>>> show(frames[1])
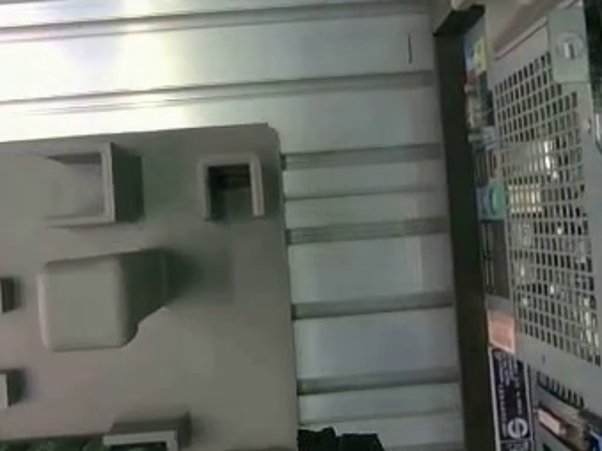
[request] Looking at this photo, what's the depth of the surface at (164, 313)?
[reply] 14.4 in
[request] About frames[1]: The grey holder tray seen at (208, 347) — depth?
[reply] 14.4 in
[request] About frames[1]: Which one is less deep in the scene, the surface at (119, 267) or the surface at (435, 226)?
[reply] the surface at (119, 267)
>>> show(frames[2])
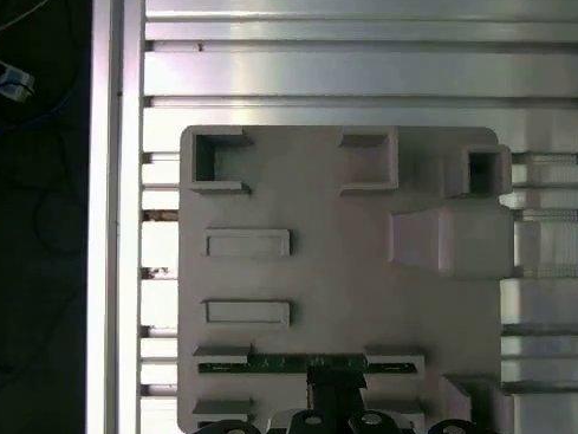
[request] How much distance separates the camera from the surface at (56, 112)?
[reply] 45.9 in
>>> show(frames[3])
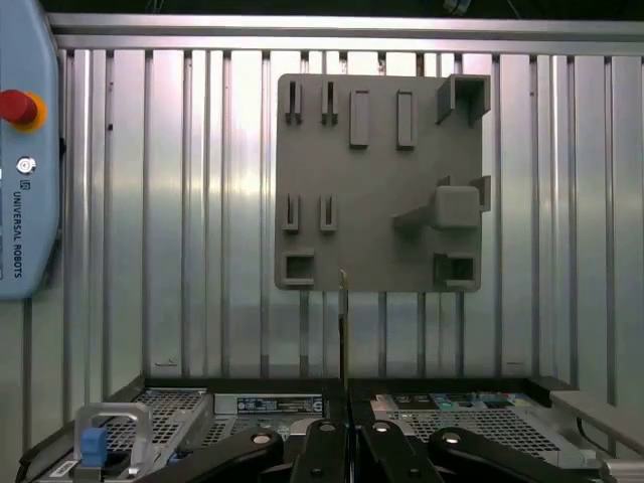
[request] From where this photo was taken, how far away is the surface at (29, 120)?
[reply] 14.1 in
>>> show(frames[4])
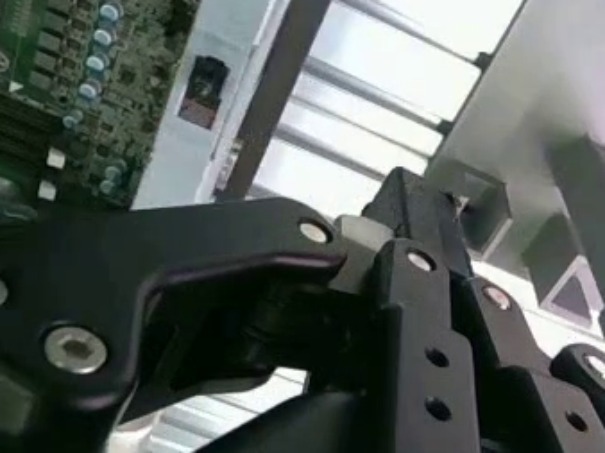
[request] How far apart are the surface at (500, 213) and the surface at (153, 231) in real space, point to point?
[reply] 10.8 in
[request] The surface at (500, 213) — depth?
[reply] 13.6 in
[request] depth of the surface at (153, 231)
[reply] 3.9 in
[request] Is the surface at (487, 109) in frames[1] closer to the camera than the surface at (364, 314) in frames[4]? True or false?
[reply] false
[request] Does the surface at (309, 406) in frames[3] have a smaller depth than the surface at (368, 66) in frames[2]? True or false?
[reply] false
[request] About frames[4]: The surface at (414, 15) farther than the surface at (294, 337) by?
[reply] 9.0 in
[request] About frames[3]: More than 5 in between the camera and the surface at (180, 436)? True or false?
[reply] true
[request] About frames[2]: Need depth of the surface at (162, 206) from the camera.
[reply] 12.9 in
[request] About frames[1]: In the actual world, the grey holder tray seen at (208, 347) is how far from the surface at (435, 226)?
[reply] 5.3 in
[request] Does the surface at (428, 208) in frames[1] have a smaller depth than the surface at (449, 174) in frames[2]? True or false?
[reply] false
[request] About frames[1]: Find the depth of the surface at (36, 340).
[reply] 14.2 in
